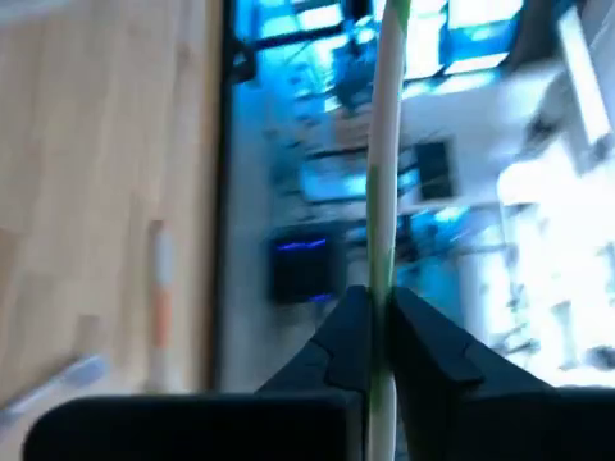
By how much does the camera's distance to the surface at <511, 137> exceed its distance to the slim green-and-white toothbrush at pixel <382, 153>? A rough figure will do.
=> Compared with the slim green-and-white toothbrush at pixel <382, 153>, the surface at <511, 137> is farther from the lens by 4.2 metres.
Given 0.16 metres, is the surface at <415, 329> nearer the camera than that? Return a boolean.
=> true
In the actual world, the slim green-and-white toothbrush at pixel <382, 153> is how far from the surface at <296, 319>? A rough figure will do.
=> The distance from the slim green-and-white toothbrush at pixel <382, 153> to the surface at <296, 319> is 3.6 metres.
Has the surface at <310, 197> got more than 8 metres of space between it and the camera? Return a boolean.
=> false
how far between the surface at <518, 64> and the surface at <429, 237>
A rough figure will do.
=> The surface at <518, 64> and the surface at <429, 237> sit about 2.0 metres from each other.
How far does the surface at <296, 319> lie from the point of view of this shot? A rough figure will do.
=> The camera's distance to the surface at <296, 319> comes out to 3.6 metres.
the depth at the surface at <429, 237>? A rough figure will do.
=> The camera's distance to the surface at <429, 237> comes out to 4.1 metres.
